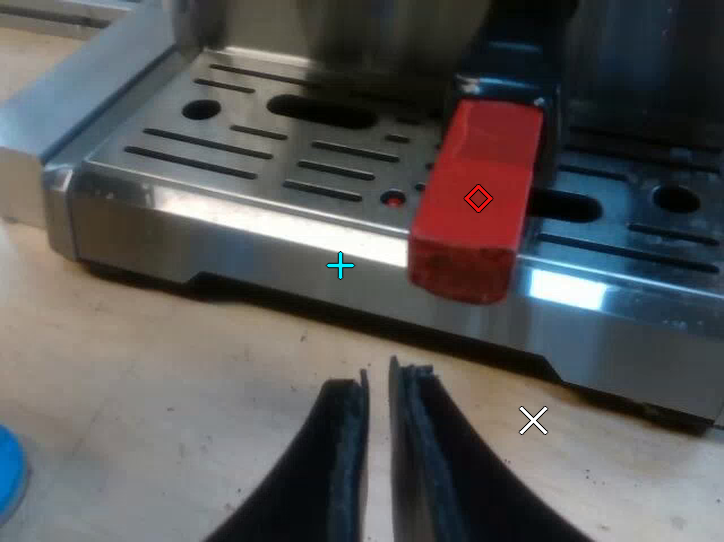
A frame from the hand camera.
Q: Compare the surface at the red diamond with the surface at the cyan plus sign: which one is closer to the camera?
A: surface at the red diamond
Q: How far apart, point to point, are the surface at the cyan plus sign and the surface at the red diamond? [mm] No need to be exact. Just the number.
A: 142
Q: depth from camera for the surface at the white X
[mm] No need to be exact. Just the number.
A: 278
